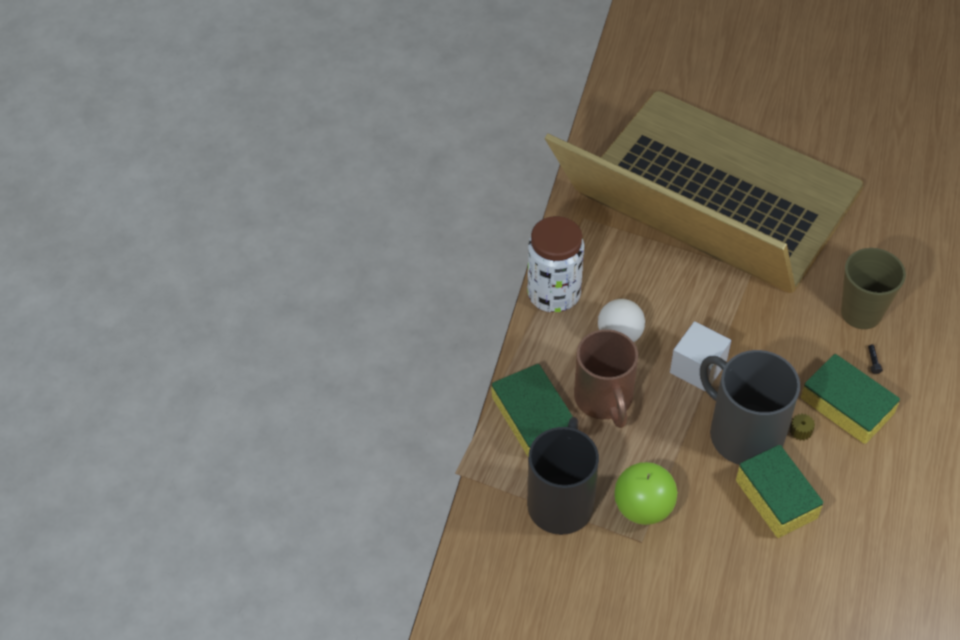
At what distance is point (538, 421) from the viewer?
1.707m

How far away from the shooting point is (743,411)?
1.620 meters

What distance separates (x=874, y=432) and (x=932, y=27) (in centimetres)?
72.1

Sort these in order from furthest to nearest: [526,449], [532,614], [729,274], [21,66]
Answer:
1. [21,66]
2. [729,274]
3. [526,449]
4. [532,614]

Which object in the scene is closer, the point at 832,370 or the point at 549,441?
the point at 549,441

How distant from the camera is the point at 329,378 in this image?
2532mm

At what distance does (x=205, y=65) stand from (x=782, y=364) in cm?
170.0

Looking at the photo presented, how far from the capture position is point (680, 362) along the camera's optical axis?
175.1 cm

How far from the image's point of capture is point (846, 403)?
5.626 feet

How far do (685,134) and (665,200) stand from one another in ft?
0.956

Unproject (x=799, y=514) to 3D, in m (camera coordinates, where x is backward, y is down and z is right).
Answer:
(-1.625, 0.215, 0.353)

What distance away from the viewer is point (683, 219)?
1.779 meters

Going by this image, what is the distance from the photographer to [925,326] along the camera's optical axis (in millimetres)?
1819

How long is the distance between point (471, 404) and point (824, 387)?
87.8cm

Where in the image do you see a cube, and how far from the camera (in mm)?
(695, 353), 1736 mm

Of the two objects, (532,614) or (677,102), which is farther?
(677,102)

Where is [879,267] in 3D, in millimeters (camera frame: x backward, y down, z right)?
(-1799, -64, 489)

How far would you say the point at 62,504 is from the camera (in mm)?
2393

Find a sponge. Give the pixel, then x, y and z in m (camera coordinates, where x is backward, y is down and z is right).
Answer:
(850, 398), at (-1.719, 0.092, 0.433)
